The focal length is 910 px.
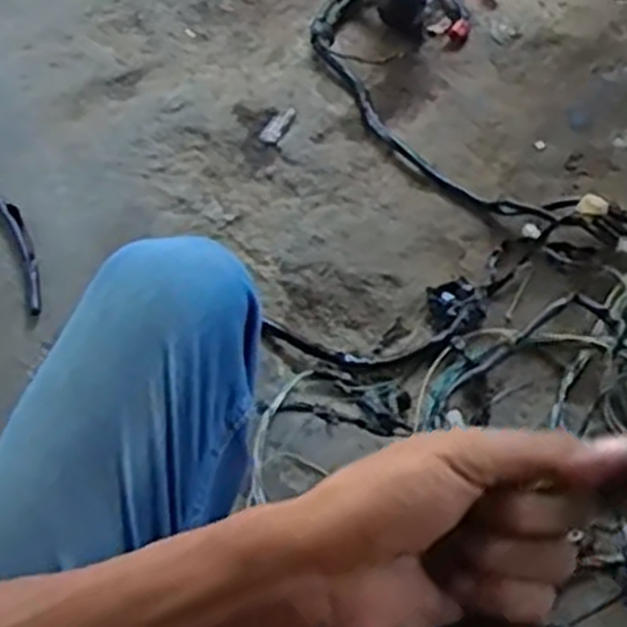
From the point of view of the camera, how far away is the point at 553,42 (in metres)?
1.095

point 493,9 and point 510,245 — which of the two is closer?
point 510,245

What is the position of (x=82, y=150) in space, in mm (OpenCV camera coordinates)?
(-259, -183, 1024)

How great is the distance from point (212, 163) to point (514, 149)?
0.346 meters

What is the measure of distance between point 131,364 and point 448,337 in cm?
47.0

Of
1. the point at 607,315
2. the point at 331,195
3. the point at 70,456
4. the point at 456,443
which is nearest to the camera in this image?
the point at 456,443

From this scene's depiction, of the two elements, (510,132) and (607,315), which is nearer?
(607,315)

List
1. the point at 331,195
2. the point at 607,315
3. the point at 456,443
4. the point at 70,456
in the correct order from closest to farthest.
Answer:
the point at 456,443 < the point at 70,456 < the point at 607,315 < the point at 331,195

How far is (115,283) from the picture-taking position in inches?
21.70

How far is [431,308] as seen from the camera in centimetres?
95.4

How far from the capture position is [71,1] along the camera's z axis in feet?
3.690

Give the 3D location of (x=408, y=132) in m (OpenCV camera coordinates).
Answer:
(0.114, -0.215, 1.068)

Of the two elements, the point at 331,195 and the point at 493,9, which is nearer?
the point at 331,195

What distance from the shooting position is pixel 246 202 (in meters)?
1.010

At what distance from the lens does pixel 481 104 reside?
3.516 feet

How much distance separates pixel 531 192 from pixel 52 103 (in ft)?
1.834

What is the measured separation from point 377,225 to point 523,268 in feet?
0.540

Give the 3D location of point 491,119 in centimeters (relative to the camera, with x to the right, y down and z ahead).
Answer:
(21.1, -23.0, 105.7)

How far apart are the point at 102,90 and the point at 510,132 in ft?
1.577

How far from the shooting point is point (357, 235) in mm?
989

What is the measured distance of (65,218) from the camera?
98.5 centimetres

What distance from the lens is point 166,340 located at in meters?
0.535

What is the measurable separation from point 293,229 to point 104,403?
493mm
